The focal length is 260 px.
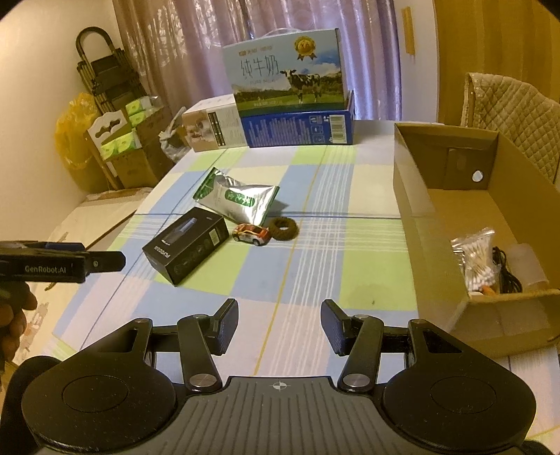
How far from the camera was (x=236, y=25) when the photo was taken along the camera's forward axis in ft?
3.783

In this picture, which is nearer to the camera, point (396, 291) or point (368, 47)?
point (396, 291)

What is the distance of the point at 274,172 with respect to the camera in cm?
56.1

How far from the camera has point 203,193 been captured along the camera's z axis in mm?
513

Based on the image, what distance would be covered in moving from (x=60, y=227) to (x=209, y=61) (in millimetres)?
1453

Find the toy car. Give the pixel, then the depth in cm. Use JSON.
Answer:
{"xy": [251, 233], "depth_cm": 40.6}

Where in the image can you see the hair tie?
(283, 228)

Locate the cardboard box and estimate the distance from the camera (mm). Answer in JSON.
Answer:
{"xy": [412, 195], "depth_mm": 288}

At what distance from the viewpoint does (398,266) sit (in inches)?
12.88

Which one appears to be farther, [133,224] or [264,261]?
[133,224]

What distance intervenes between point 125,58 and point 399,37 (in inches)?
76.19

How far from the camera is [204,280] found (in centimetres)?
37.4

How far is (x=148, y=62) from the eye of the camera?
1.436m

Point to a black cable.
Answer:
(504, 271)

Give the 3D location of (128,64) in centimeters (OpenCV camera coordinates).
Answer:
(-118.9, -140.1, 145.1)

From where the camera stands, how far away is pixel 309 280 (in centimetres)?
34.2

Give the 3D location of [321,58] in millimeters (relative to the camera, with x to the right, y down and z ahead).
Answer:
(90, -396, 460)

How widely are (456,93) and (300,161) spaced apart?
1.747 ft

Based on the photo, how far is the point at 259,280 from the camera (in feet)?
1.171

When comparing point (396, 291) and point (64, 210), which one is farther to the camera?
point (64, 210)

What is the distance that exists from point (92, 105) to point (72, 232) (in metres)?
0.806
